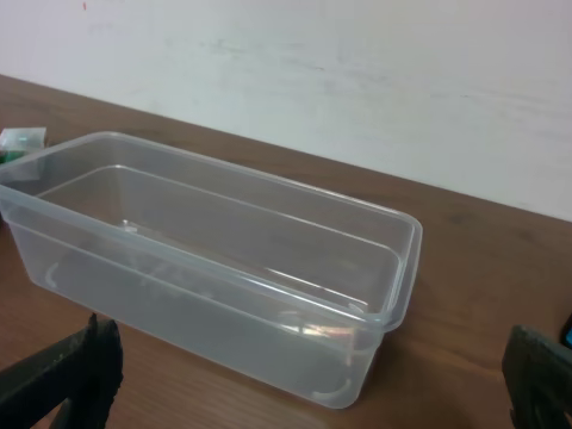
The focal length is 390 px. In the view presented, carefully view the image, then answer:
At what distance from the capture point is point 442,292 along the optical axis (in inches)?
14.71

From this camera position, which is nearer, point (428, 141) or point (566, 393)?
point (566, 393)

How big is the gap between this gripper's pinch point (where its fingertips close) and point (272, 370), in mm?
187

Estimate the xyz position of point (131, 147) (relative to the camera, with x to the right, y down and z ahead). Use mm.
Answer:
(-145, -64, 375)

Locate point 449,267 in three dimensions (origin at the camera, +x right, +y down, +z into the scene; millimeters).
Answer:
(179, 58, 410)

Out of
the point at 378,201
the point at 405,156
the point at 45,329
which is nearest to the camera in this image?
the point at 45,329

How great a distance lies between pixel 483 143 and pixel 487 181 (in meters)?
0.06

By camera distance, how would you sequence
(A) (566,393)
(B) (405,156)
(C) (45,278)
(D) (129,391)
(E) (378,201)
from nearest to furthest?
1. (A) (566,393)
2. (D) (129,391)
3. (C) (45,278)
4. (E) (378,201)
5. (B) (405,156)

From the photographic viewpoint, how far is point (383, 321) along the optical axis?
201mm

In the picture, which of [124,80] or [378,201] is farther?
[124,80]

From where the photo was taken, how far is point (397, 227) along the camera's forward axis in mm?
300

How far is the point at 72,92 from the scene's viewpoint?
2.615 ft

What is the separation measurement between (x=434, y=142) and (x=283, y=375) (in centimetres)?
42.4

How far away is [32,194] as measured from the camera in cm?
33.7

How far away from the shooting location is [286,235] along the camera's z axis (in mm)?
362

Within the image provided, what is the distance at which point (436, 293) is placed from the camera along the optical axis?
0.37 metres

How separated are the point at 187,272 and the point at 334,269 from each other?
0.499 ft

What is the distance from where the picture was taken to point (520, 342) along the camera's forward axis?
0.09 meters

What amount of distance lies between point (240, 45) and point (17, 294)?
1.501 feet

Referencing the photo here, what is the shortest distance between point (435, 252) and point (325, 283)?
152 mm

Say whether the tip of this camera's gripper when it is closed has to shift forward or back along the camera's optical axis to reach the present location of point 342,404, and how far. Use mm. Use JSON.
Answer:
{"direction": "forward", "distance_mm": 161}

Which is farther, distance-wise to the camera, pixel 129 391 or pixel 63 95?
pixel 63 95

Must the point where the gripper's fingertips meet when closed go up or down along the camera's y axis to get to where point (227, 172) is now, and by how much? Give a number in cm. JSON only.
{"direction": "up", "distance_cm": 7.2}

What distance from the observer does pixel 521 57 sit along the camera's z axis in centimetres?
46.2

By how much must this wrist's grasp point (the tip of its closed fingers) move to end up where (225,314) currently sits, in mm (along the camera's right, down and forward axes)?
(-45, 31, 163)

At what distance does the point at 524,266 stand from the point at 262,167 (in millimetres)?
371

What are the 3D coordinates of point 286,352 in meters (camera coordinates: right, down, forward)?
(0.001, 0.090, 0.254)
